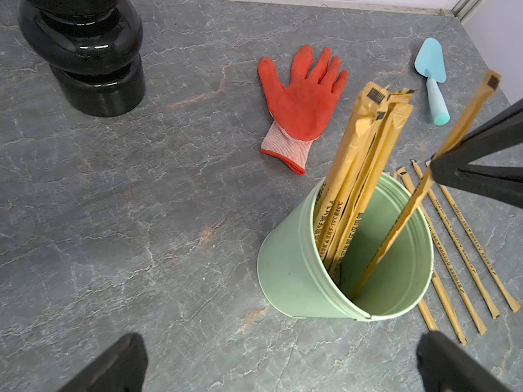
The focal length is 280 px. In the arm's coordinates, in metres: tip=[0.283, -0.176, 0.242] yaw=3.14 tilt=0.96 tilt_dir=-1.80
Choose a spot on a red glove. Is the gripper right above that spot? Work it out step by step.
Red glove: at (302, 96)
Spot straight below the gripper: (209, 340)
Error right in the image ≈ 0.107 m
Error up in the image ≈ 0.308 m
Image right, in the arm's axes = (cos(yaw), sin(yaw)) = (cos(3.14), sin(3.14)) = (-1.000, 0.002)
Image up, in the arm's axes = (-sin(yaw), cos(yaw)) = (-0.002, -1.000)
Move = error right · image right + error up · image up = 0.107 · (-1.000, 0.002) + 0.308 · (-0.002, -1.000) = (-0.108, -0.308) m
Target = tip + move = (0.283, -0.176) + (-0.108, -0.308) = (0.175, -0.484) m
Distance to move = √((-0.108)² + (-0.308)²) = 0.326 m
Lined up (within 0.02 m)? 0.326 ≥ 0.02, so no
